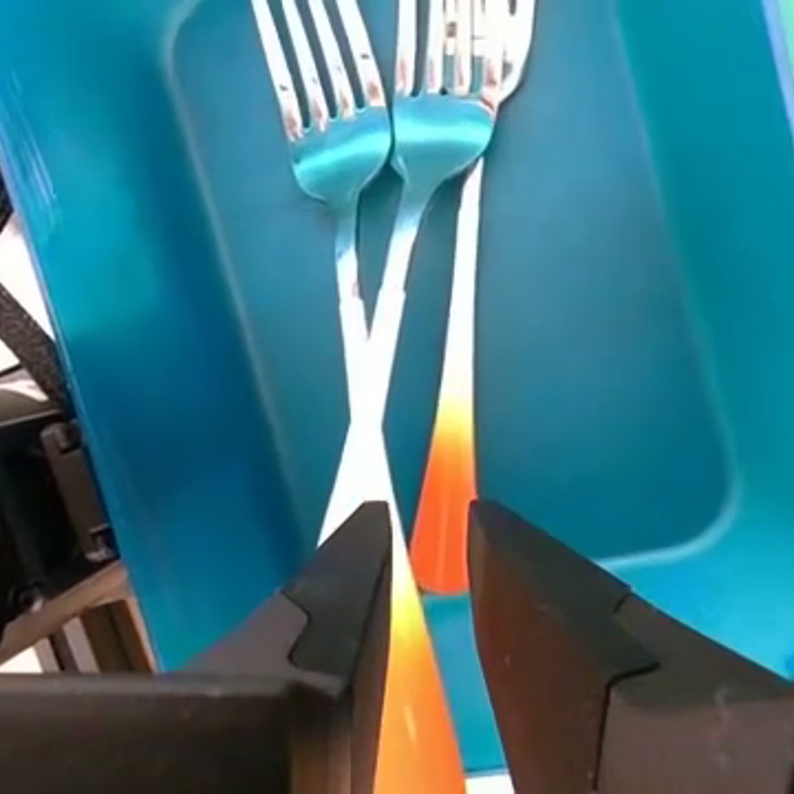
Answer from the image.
how far ahead along the gripper direction is the deep blue bin at (684, 378)
Report lengths in centimeters. Answer in JSON.
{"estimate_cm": 6.2}
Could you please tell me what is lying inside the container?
Forks with white-and-orange handles
Would you say the deep blue bin at (684, 378) is left or right of the gripper? Answer in JSON.
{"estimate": "right"}
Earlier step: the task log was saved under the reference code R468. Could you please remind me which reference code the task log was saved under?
The task log was saved under the reference code R468.
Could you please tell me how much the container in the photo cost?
I'm sorry, but the photo doesn't show what the container cost.
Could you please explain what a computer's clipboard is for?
A clipboard temporarily holds copied or cut data so that it can be pasted elsewhere.
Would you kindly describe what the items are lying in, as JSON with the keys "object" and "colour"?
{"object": "tray", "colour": "blue"}
How much should the hand move up or down, in its own frame, to line up with the deep blue bin at (684, 378)? Report lengths in centimeters. Answer in JSON. Positive means up.
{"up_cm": 0.4}
how much left or right till im lined up with the fork at (435, 477)
Report lengths in centimeters. Answer in JSON. Count left as positive.
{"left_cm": -0.9}
